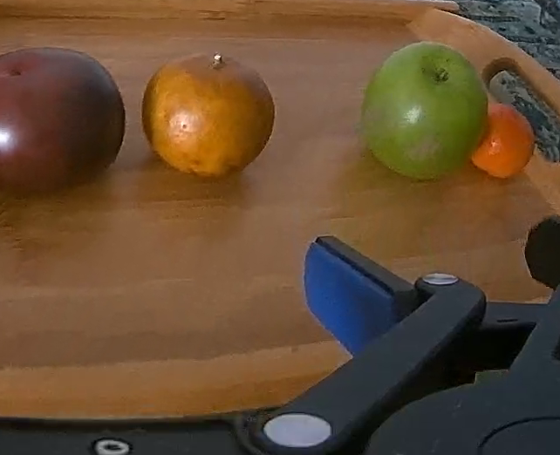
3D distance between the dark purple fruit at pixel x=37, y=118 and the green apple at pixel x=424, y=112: 15.7cm.
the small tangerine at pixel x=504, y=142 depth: 30.1cm.
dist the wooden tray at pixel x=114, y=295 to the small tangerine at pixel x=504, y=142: 19.4cm.
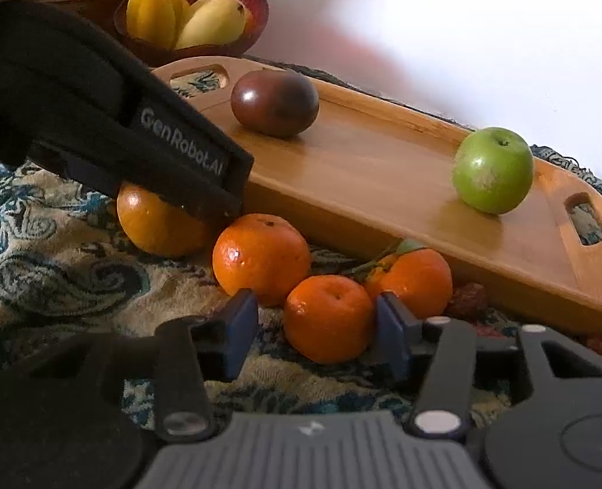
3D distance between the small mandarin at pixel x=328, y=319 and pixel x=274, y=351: 3.1cm.
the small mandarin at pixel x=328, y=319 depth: 15.4cm.
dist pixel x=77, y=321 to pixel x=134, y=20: 45.1cm.
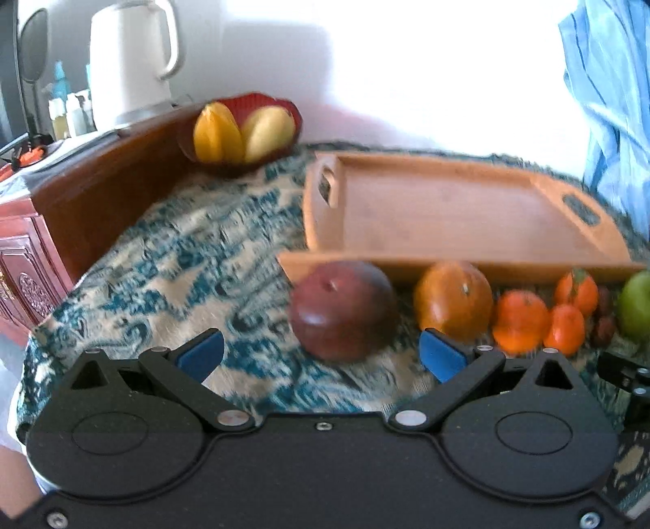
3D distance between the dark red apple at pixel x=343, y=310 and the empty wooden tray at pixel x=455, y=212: 20.8cm.
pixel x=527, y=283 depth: 20.2cm.
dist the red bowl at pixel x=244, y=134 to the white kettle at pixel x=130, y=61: 26.6cm.
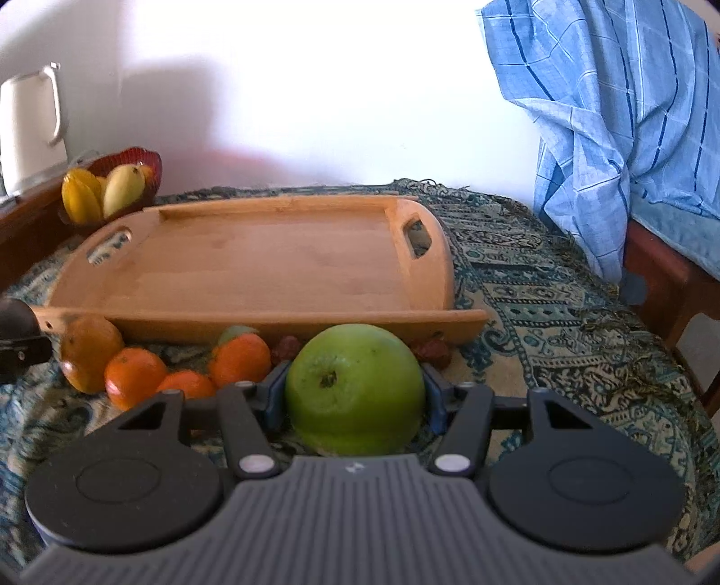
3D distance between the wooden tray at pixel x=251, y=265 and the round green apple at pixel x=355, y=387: 22.0cm.
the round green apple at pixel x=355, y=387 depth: 10.3cm.
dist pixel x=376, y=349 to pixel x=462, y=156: 64.9cm.
